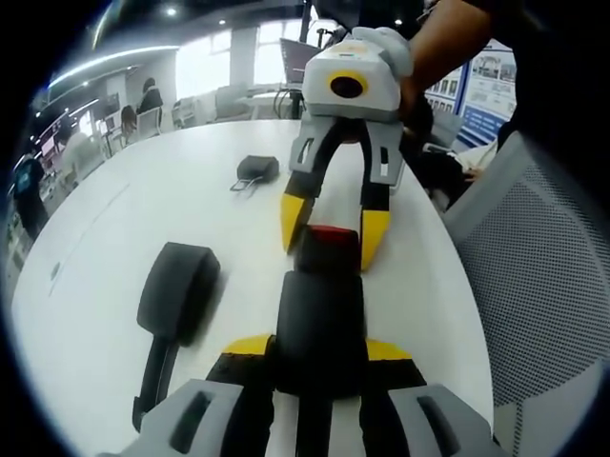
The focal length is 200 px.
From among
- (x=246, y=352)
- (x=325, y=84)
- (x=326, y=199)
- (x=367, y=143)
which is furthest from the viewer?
(x=326, y=199)

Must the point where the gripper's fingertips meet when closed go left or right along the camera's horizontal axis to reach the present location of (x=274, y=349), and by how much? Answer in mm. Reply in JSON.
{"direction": "left", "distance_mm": 24}

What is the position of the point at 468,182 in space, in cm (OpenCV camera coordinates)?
(76.8, -31.8, 74.7)

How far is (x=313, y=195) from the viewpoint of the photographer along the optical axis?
170 millimetres

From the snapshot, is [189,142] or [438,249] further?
[189,142]

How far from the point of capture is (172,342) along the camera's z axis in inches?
3.85

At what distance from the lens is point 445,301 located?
150 mm

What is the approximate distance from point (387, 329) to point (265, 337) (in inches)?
3.44

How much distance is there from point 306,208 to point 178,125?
14.627ft

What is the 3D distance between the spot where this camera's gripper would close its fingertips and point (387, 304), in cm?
6.5

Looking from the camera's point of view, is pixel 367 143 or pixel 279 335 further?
pixel 367 143

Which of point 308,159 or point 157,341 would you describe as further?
point 308,159

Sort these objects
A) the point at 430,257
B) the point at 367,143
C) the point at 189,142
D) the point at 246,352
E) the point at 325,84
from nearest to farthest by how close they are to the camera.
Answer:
the point at 246,352 < the point at 325,84 < the point at 367,143 < the point at 430,257 < the point at 189,142

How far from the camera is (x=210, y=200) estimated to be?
231mm

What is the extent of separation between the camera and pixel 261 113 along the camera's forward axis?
6.341 feet

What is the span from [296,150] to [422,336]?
18.8 centimetres

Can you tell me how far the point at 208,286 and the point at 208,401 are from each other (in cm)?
10.1

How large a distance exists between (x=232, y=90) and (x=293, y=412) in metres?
3.859

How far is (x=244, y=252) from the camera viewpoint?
6.91 inches

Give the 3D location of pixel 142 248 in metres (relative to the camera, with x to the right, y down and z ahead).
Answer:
(-0.190, 0.003, 0.166)

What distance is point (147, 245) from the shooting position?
0.559 ft

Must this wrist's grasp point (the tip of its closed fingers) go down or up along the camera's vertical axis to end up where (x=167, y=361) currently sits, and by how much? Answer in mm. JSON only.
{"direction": "down", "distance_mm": 22}

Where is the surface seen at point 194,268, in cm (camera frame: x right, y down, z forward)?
(-8.4, 1.5, 12.6)

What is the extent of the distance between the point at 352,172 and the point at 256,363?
0.300 meters

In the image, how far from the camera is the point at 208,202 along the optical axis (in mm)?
227

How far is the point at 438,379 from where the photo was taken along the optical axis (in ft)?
0.335

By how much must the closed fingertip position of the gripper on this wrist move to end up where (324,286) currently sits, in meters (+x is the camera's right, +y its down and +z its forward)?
(0.003, -0.035, 0.001)
